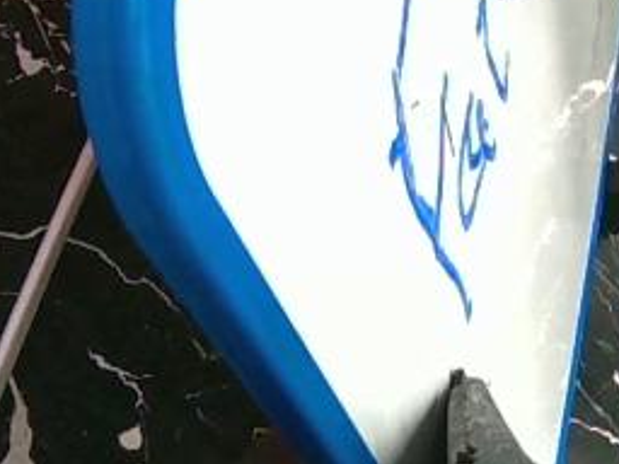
less depth (pixel (x=380, y=1) vs pixel (x=119, y=254)) = Pixel (x=380, y=1).
less depth (pixel (x=380, y=47) vs pixel (x=170, y=443)) = Pixel (x=380, y=47).
less depth (pixel (x=243, y=228) vs pixel (x=81, y=397)) = Pixel (x=243, y=228).
pixel (x=334, y=167) camera distance = 0.097 m.
